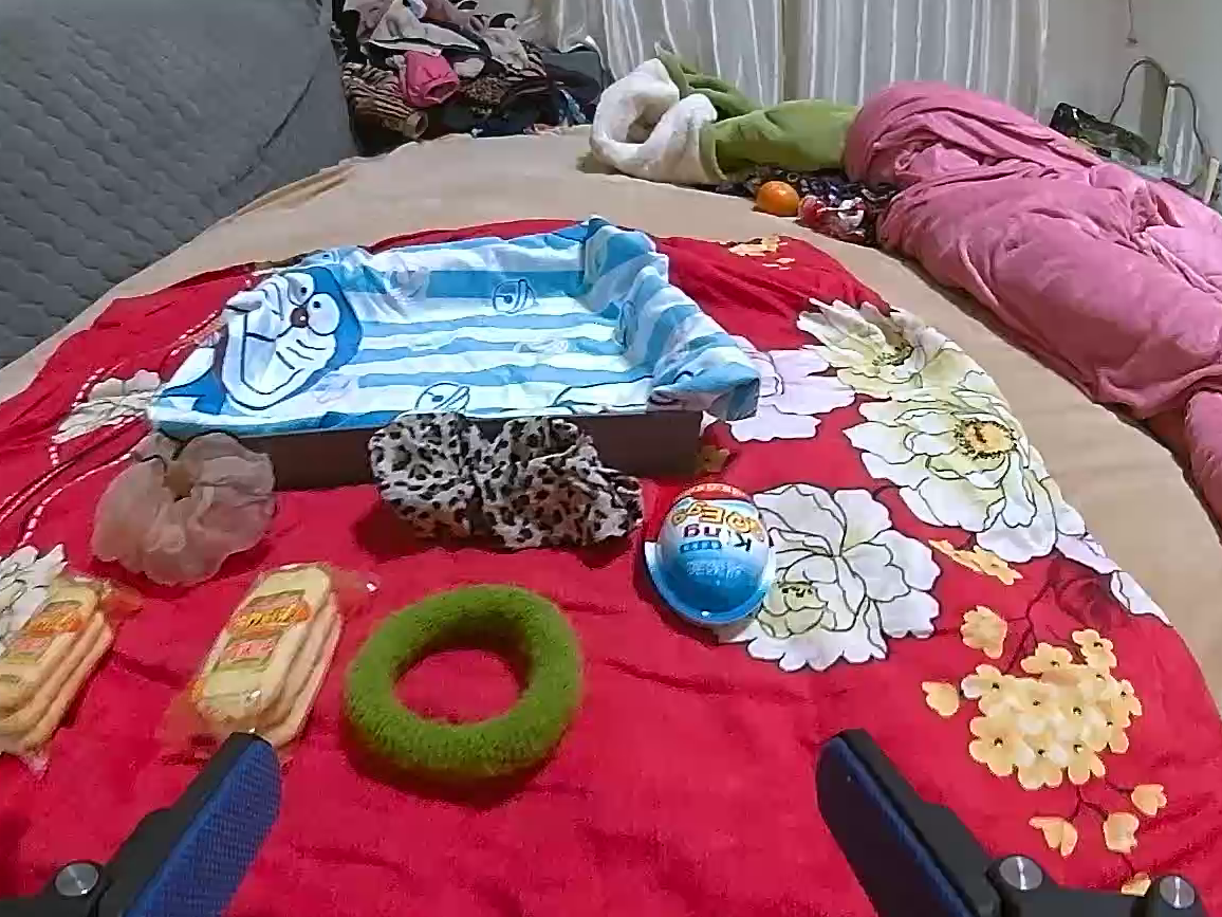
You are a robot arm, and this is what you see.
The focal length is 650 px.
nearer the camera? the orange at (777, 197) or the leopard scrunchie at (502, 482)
leopard scrunchie

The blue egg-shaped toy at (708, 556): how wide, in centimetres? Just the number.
5.0

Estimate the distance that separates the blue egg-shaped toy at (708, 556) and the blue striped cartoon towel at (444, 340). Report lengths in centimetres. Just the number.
29.3

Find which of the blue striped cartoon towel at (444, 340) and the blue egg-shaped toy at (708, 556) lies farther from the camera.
blue striped cartoon towel

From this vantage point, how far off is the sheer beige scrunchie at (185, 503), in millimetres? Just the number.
267

